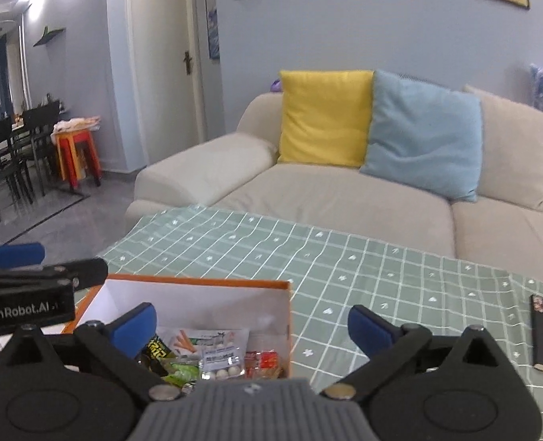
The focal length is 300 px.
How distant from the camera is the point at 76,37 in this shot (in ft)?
6.07

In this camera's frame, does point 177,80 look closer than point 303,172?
No

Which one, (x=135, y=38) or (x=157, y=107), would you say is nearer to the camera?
(x=135, y=38)

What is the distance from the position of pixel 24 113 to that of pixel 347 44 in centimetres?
264.1

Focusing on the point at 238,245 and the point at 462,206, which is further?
the point at 462,206

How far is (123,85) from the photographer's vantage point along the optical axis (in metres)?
1.96

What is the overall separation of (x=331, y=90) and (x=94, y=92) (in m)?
2.03

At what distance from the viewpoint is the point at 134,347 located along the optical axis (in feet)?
0.33

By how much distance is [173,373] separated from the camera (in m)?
0.35

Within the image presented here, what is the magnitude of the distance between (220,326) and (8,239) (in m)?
2.13

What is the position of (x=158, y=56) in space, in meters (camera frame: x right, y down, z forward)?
(-0.965, -1.460, 2.215)

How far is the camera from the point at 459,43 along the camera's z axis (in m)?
0.95

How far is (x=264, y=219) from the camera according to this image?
2.588 feet

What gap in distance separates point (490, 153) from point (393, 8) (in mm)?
767

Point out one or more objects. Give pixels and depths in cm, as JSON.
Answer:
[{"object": "orange-rimmed box", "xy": [194, 282], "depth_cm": 39.9}, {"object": "green checked tablecloth", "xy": [377, 270], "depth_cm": 58.7}]

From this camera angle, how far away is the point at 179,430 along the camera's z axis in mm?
41

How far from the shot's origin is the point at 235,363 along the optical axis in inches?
13.80

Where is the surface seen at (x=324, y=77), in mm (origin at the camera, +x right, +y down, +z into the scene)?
(213, -560, 1064)
